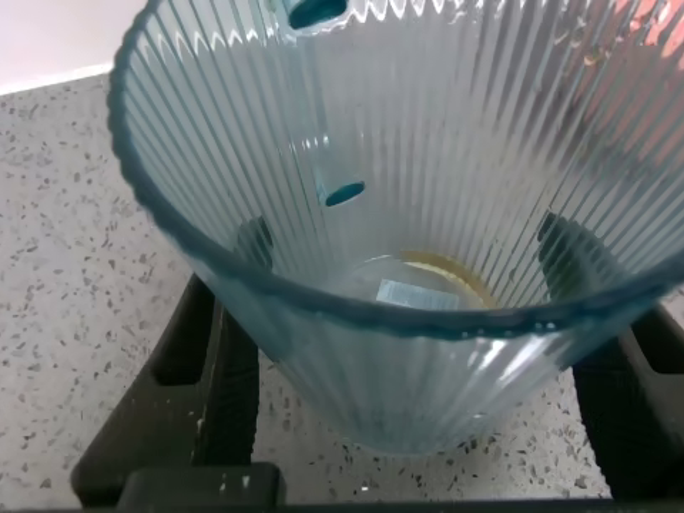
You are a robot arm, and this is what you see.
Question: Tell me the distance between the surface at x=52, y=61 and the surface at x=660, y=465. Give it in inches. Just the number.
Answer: 11.4

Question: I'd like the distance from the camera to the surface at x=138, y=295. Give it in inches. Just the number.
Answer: 7.4

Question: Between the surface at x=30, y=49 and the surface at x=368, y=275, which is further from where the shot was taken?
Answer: surface at x=30, y=49

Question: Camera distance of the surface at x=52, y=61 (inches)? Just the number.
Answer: 9.4

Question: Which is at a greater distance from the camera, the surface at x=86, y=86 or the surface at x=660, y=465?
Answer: surface at x=86, y=86

